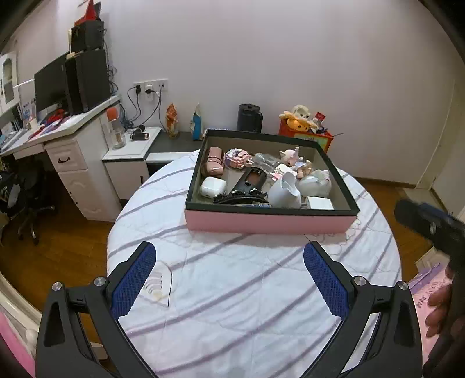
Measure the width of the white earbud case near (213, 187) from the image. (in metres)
0.043 m or so.

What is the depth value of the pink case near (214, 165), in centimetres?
It's roughly 32.8 cm from the lens.

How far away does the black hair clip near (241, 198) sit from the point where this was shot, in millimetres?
About 295 mm from the camera.

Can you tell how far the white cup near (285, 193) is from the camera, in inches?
Close to 10.4 in.

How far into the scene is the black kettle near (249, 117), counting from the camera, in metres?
Approximately 1.006 m.

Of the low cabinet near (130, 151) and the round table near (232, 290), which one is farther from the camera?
I think the low cabinet.

